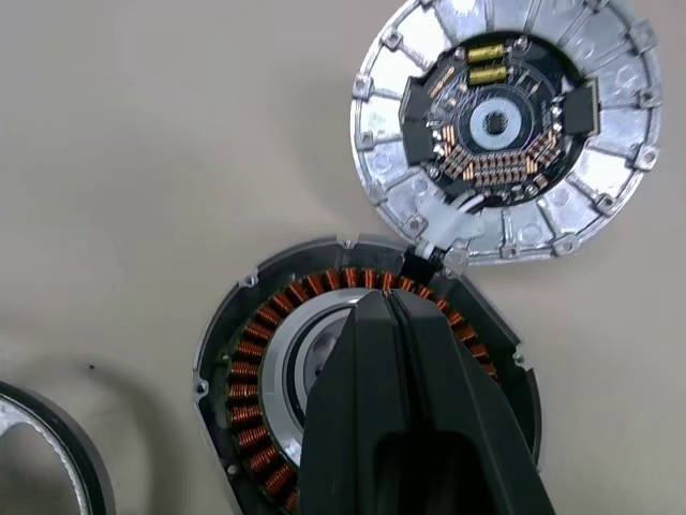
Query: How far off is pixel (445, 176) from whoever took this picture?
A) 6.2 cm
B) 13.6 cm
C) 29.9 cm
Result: B
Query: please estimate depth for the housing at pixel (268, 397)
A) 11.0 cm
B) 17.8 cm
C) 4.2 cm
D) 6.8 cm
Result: A
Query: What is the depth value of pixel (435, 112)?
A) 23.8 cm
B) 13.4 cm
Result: B
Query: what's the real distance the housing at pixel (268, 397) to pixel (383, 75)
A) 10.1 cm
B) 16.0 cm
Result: A
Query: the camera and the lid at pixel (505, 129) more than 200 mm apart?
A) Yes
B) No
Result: B
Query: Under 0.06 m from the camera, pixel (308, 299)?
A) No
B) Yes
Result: A
